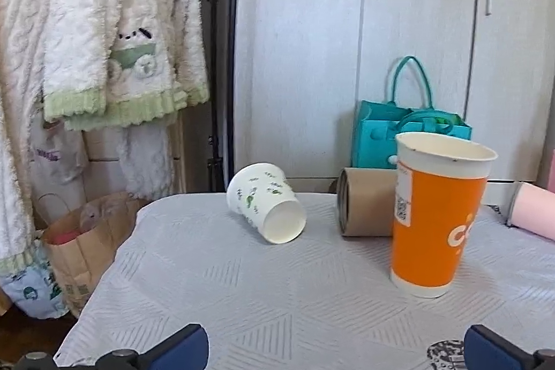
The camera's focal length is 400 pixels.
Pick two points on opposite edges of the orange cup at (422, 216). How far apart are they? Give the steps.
Physical span: about 14.6 cm
Edges: (398, 286), (450, 136)
Span in the image = sqrt((450 - 398)^2 + (286 - 136)^2) = 159 px
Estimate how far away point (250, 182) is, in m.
0.425
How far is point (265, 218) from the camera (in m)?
0.397
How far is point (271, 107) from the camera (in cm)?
104.9
